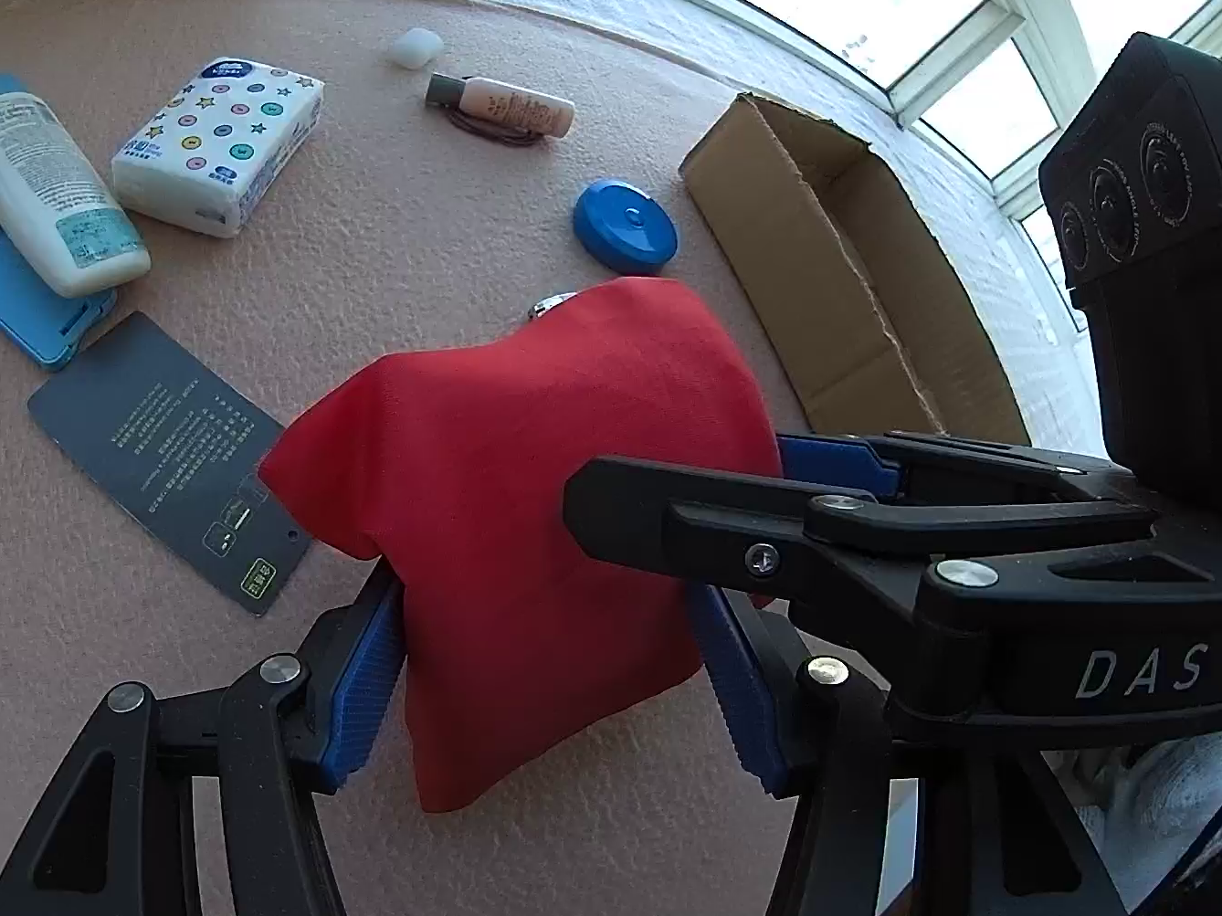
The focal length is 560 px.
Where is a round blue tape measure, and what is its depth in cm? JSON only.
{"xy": [622, 225], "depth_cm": 23.6}
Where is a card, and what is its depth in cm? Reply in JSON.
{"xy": [140, 415], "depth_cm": 13.1}
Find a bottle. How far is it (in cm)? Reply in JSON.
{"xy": [495, 101], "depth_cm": 23.4}
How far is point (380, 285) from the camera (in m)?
0.19
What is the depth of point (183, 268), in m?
0.15
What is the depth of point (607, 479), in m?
0.09
